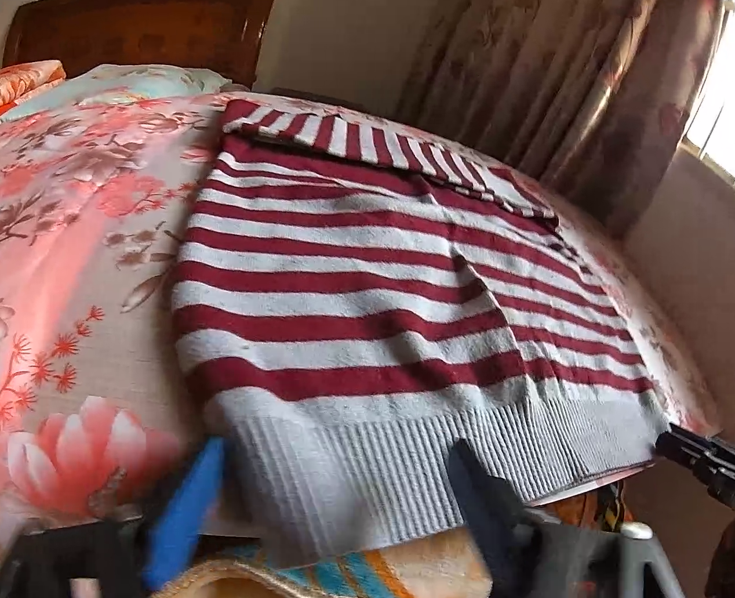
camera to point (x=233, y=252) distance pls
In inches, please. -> It's roughly 7 inches from the lens.
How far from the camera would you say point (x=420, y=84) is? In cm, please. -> Point (x=420, y=84) sits about 145 centimetres away.
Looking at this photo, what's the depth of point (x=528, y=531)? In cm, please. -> That's 6 centimetres.
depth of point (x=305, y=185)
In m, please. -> About 0.26 metres from the camera.
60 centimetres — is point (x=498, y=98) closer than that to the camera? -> no
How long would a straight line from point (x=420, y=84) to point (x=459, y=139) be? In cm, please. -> They're about 54 centimetres apart.
